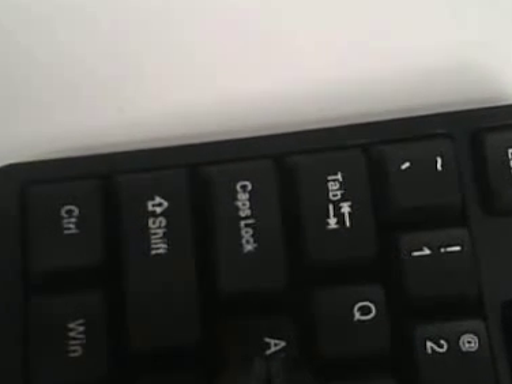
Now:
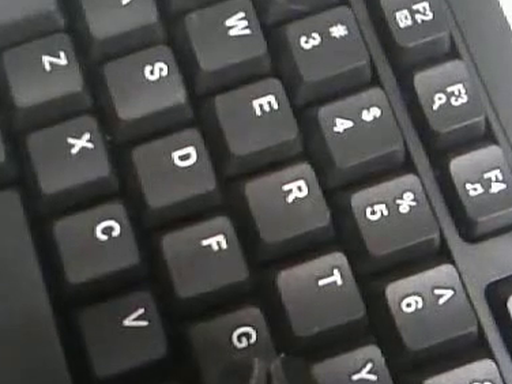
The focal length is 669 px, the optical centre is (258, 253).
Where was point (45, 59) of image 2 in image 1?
out of view
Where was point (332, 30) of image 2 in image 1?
out of view
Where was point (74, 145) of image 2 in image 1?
out of view
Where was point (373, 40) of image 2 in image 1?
out of view
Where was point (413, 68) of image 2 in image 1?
out of view
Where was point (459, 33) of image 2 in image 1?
out of view
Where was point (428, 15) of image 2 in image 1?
out of view
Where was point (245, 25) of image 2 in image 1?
out of view
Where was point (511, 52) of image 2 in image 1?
out of view
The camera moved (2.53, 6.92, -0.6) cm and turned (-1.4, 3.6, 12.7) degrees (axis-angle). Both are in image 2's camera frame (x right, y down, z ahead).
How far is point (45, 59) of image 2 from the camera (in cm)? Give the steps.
Same point in image 1: out of view, so can't triangulate
Depth by eye ~ 13.9 cm
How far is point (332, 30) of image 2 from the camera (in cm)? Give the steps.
Same point in image 1: out of view, so can't triangulate
Depth by eye ~ 13.8 cm
